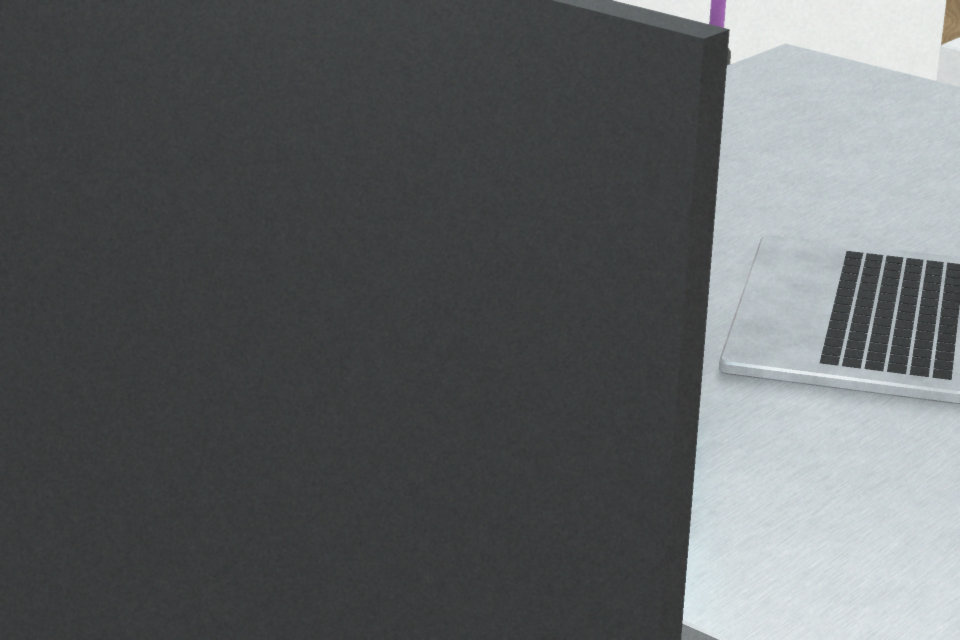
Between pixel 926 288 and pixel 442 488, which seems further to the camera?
pixel 926 288

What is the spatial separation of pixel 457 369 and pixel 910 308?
0.968m

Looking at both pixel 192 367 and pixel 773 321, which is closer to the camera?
pixel 192 367

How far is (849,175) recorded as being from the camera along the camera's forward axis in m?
2.336

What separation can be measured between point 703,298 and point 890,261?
1115 millimetres

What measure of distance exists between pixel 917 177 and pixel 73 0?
51.97 inches

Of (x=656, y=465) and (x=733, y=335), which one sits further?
(x=733, y=335)

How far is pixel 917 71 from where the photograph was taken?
214.95 inches

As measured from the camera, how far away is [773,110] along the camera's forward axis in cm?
252.7

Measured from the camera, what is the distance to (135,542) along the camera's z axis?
52.20 inches

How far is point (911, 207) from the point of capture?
2254mm

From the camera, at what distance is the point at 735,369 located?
6.130 ft

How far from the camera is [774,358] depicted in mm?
1878

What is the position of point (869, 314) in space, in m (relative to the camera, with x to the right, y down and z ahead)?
(0.349, -0.005, 1.967)

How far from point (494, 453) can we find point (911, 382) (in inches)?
32.30

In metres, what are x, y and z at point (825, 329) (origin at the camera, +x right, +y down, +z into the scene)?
(0.305, 0.008, 1.937)

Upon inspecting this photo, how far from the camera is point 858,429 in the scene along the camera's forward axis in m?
1.786
